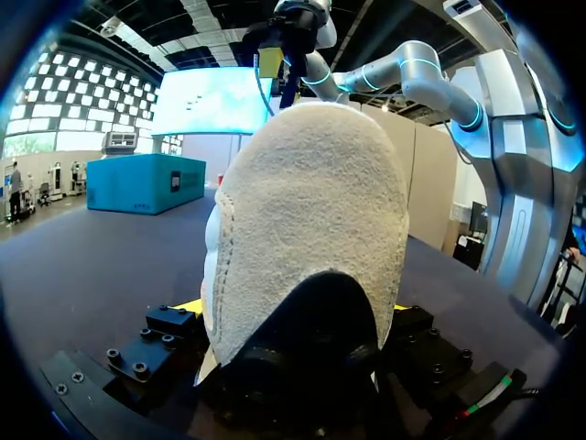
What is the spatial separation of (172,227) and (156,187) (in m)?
0.137

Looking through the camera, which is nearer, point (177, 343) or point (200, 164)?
point (177, 343)

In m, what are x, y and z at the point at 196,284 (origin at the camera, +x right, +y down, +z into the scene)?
(-0.088, 0.056, 0.159)

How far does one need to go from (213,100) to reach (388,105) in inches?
198.91

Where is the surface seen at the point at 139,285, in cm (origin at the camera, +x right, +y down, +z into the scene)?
(-14.0, 5.6, 13.2)

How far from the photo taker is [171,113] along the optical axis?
4.001 feet

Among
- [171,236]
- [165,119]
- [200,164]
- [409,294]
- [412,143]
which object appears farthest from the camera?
[412,143]

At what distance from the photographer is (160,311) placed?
0.065 metres

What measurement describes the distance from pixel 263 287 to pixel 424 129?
2878 millimetres

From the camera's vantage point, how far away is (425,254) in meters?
0.308

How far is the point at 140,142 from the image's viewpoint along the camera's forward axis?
7.700 feet

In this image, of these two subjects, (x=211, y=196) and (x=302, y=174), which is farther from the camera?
(x=211, y=196)

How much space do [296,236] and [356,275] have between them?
0.022 metres

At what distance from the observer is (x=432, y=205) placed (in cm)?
216.2

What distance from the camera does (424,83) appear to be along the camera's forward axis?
0.947ft

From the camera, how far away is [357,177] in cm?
5.7

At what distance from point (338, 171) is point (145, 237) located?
302 mm

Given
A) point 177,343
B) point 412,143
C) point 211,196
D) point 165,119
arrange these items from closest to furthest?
1. point 177,343
2. point 211,196
3. point 165,119
4. point 412,143

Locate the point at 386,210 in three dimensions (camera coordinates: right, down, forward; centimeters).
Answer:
(3.1, -0.5, 5.8)

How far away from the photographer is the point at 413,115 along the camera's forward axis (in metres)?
3.803

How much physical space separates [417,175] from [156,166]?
8.760 feet

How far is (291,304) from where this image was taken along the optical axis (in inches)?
2.00

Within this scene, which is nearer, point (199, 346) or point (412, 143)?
point (199, 346)
